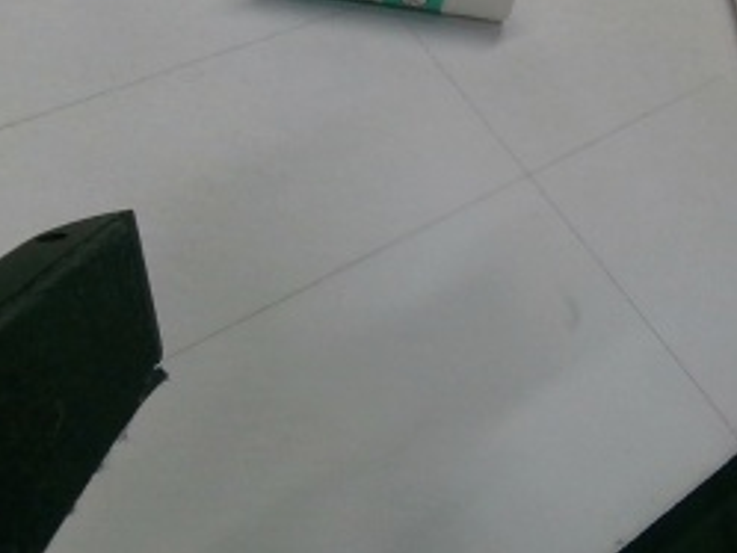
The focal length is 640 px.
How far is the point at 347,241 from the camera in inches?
7.60

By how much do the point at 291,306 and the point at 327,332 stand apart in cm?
1.3

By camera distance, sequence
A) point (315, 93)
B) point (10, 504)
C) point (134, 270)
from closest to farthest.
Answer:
point (10, 504)
point (134, 270)
point (315, 93)

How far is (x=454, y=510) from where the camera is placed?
0.160 m

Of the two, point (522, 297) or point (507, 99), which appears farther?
point (507, 99)

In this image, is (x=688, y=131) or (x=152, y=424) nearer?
(x=152, y=424)

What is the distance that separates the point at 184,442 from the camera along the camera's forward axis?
0.163 meters

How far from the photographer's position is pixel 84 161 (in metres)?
0.199

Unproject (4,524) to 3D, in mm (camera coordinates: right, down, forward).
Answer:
(-35, 24, 65)

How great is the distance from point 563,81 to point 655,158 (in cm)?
4.4

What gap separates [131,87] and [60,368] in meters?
0.164

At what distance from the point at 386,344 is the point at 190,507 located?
0.064m

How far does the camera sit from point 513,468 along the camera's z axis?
165 millimetres

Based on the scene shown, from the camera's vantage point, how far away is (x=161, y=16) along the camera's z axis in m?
0.230

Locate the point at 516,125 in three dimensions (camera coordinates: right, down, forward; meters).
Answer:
(0.051, -0.052, 0.219)

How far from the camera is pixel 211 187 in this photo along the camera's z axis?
0.198 metres

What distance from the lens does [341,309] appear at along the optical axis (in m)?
0.183

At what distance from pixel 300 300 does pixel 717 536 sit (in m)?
0.131

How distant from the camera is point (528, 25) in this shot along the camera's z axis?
242 millimetres

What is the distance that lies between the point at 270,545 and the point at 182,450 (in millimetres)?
32

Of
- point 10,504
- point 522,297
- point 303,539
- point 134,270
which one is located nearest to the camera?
point 10,504

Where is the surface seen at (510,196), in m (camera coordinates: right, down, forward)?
(0.046, -0.026, 0.205)

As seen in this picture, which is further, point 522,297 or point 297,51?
point 297,51
